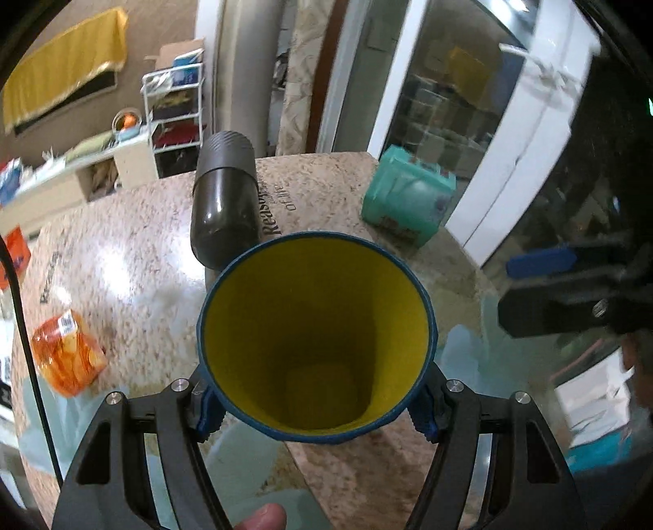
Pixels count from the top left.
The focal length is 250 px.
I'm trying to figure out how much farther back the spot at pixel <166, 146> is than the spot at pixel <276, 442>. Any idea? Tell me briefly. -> The gap is 957 mm.
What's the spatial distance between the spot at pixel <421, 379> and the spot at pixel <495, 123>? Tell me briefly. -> My estimate is 3041 mm.
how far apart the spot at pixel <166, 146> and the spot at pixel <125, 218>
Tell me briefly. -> roughly 1240 mm
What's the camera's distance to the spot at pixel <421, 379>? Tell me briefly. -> Its depth is about 63 mm.
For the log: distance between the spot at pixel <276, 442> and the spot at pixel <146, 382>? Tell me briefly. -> Estimated: 117 mm.
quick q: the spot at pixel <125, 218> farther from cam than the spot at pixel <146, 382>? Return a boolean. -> true
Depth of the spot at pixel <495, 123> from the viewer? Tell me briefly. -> It's about 1856 mm away.
